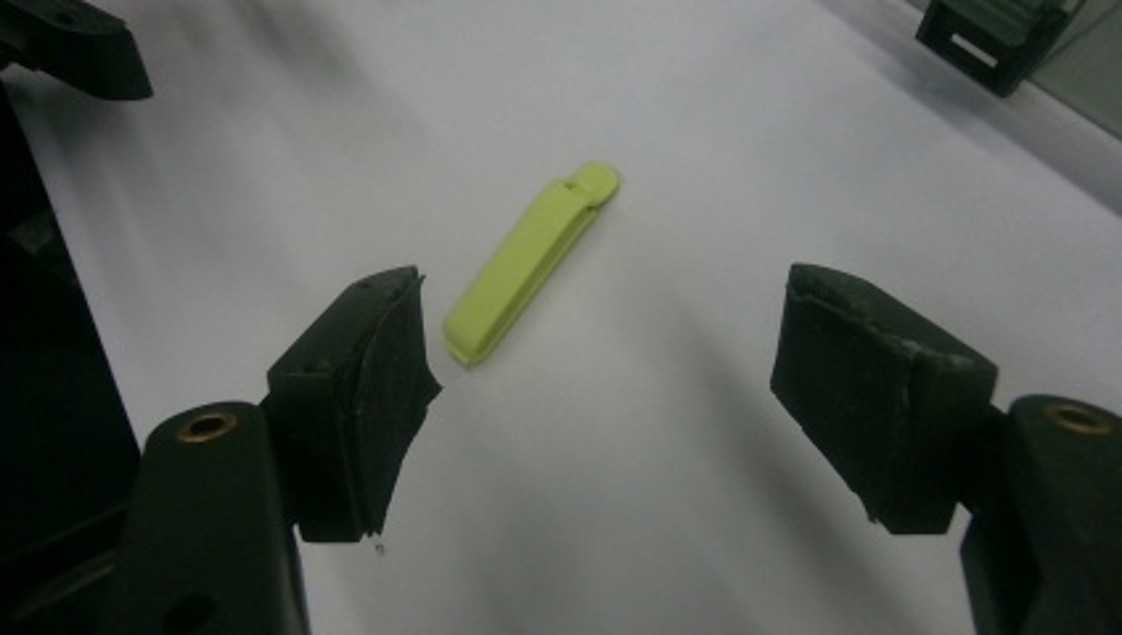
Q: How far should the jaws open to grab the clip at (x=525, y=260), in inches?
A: About 0.6 in across.
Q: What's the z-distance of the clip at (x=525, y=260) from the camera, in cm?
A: Its depth is about 15.4 cm.
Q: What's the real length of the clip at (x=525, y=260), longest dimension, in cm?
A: Somewhere around 6.9 cm.
